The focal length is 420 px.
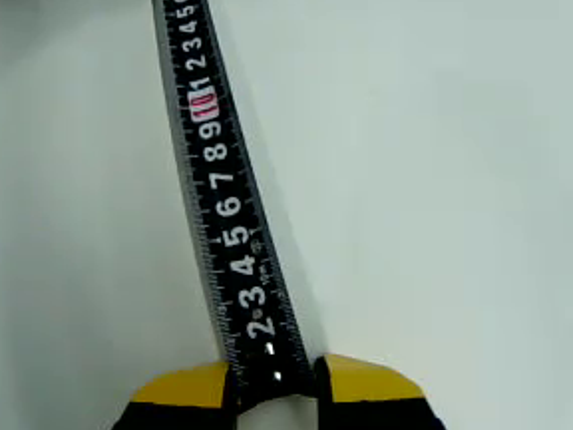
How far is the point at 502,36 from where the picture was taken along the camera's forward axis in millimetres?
163

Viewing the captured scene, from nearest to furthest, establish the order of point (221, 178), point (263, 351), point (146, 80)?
point (263, 351) → point (221, 178) → point (146, 80)

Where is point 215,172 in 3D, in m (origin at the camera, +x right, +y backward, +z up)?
(-0.024, -0.144, 0.015)

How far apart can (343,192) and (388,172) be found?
1.9 cm

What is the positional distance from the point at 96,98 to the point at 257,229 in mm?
98

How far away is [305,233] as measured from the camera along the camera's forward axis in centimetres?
14.7

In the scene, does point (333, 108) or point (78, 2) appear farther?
point (78, 2)

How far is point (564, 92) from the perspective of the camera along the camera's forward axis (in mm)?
154

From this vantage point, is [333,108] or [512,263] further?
[333,108]

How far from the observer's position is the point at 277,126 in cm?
15.8

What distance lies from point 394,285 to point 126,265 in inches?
3.79

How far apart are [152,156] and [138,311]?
0.197 ft

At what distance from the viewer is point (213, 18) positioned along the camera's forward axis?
0.572 feet

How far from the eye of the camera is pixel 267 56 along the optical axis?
6.56 inches

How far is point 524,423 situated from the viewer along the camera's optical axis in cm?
12.3

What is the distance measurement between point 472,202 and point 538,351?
6.3cm

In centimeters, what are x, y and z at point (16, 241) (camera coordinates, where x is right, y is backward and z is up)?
(-11.4, -15.2, -1.5)

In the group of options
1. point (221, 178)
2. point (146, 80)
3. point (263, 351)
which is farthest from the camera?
point (146, 80)

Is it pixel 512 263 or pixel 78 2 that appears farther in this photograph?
pixel 78 2

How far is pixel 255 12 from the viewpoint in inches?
6.83

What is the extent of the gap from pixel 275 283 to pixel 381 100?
82 mm

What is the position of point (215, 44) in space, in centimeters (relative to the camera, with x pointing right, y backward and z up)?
(-2.9, -16.2, 7.0)

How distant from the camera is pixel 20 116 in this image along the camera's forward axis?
16.9cm
